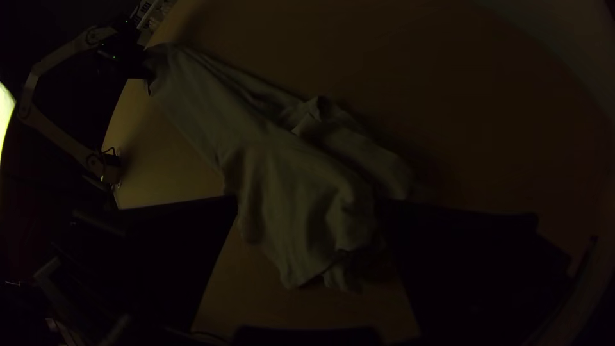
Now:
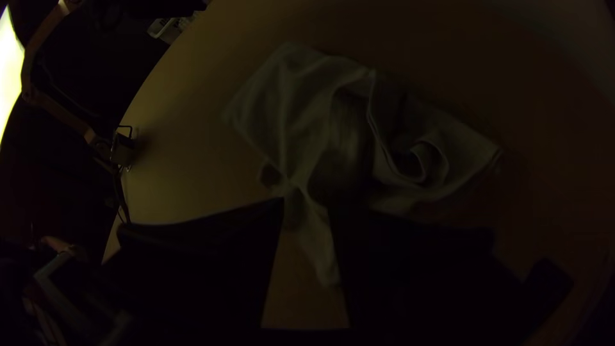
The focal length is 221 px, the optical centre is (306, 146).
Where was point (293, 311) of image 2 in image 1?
[267, 306]
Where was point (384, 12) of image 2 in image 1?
[335, 11]
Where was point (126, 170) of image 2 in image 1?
[117, 187]
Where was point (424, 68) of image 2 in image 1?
[373, 79]
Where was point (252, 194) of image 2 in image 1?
hidden
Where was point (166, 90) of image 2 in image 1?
[139, 105]
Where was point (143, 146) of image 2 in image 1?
[128, 162]
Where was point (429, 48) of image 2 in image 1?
[381, 54]
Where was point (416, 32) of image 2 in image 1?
[367, 34]
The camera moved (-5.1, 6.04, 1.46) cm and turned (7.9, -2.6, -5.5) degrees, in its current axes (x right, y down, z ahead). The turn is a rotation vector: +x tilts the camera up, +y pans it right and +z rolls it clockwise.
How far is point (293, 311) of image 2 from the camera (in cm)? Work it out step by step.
Same point in image 1: (267, 306)
Lens distortion: too large to triangulate
Estimated depth ~ 19.4 cm
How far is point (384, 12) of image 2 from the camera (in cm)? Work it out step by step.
Same point in image 1: (335, 11)
Lens distortion: too large to triangulate
Estimated depth ~ 28.8 cm
